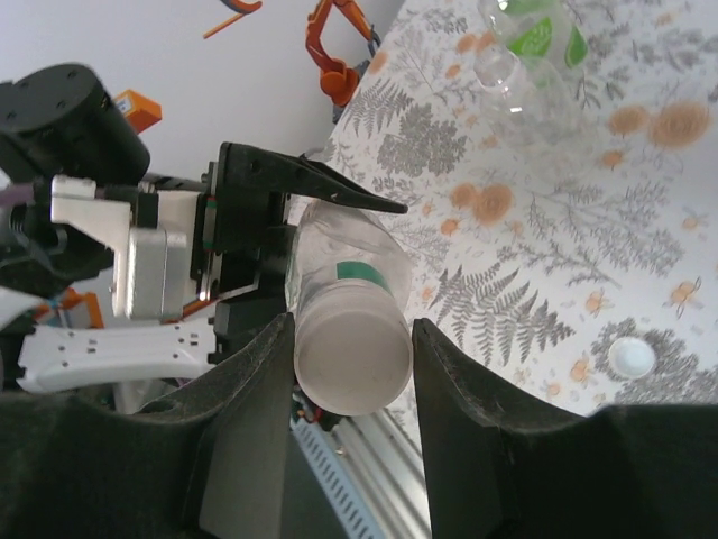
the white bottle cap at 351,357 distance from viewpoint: 13 centimeters
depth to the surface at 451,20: 61 centimeters
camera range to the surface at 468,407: 7 centimeters
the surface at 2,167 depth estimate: 24 centimeters
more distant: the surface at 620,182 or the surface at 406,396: the surface at 406,396
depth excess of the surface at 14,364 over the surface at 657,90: 6 centimeters
